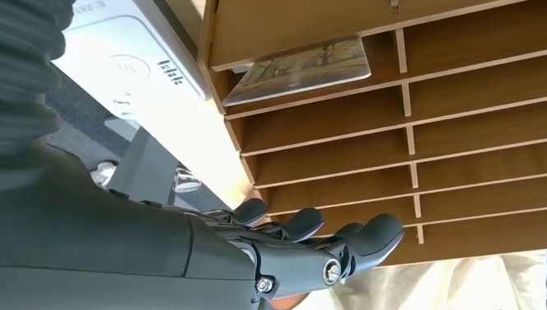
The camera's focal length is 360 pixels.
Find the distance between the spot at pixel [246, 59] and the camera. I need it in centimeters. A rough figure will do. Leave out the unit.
18
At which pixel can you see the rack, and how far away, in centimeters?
[301, 68], 14 centimeters
